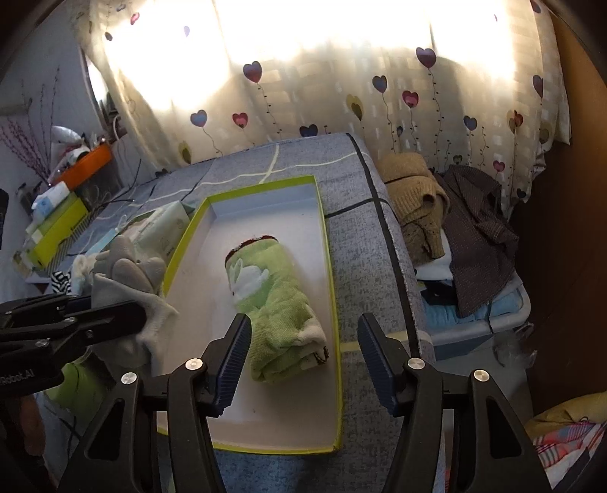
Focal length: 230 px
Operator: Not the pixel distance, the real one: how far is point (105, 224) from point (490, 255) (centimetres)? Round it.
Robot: They're about 99 centimetres apart.
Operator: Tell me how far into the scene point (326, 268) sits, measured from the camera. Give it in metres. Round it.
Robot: Depth: 0.21 metres.
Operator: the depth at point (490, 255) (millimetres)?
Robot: Maybe 446 millimetres.
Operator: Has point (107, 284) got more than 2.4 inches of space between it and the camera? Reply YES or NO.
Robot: YES
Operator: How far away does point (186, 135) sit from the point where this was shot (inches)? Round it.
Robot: Its depth is about 20 inches.
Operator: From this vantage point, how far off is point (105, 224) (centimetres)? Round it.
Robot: Somewhere near 44 centimetres.
